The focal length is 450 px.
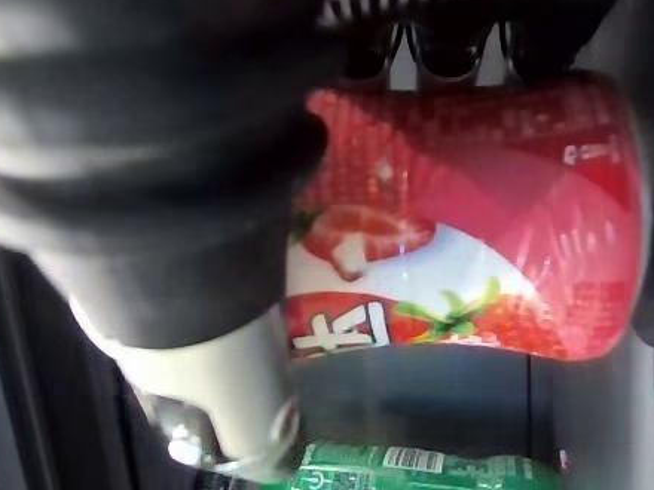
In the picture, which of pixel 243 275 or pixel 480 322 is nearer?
pixel 243 275

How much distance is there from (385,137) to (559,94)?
35mm

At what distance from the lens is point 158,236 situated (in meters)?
0.06

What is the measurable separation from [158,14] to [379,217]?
0.175 ft

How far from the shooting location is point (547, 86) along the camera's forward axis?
0.282 feet

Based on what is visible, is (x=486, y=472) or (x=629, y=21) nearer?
(x=629, y=21)

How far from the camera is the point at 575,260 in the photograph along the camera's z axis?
0.260 ft

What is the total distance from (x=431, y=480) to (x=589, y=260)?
21.5 centimetres

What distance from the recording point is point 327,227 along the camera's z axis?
0.09 meters

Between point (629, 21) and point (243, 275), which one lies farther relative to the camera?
point (629, 21)

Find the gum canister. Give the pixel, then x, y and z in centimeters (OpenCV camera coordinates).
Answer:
(474, 214), at (2.8, -0.6, 8.3)

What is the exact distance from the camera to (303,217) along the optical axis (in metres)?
0.09

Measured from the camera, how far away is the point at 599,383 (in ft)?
0.44

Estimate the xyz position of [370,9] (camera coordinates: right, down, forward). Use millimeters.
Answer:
(7, -37, 71)

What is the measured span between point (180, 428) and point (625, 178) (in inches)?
3.65

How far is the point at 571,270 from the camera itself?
0.262 ft

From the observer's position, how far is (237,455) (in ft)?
0.30

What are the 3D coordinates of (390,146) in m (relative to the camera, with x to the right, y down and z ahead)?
(0.012, -0.019, 0.087)
